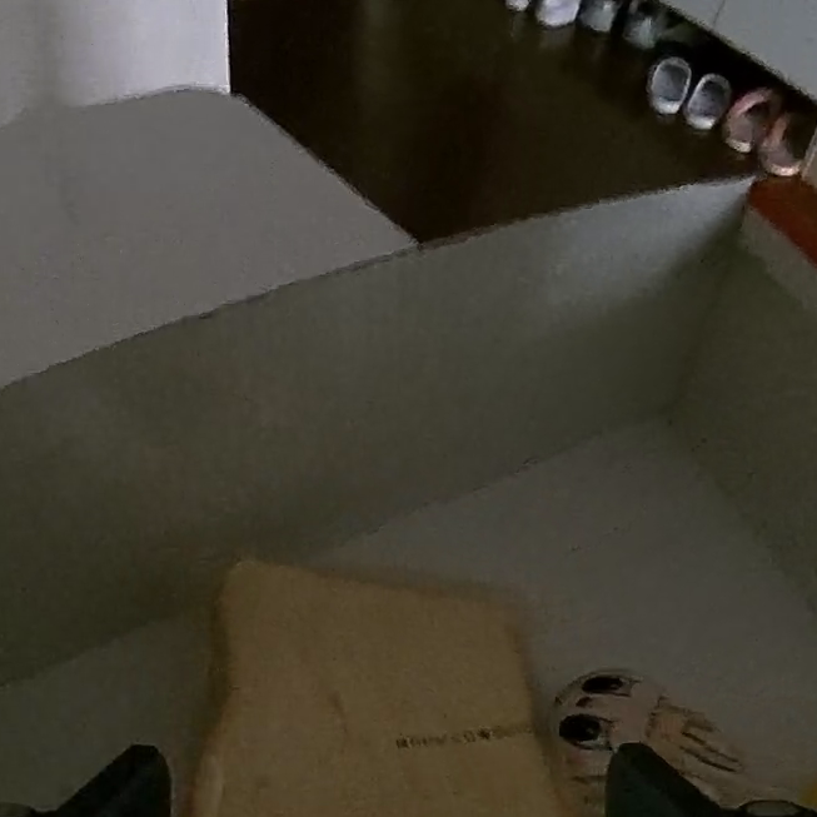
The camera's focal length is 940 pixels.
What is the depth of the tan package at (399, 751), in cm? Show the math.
True span ≈ 7.0 cm
Opposite edges: (216, 722), (554, 777)
Span in the image = sqrt((554 - 216)^2 + (777 - 722)^2) = 342 px
Depth = focal length * true span / span in the image = 940 * 7.0 / 342 = 19.2 cm
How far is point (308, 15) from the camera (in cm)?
202.3
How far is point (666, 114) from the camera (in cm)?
187.4
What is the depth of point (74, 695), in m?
0.250
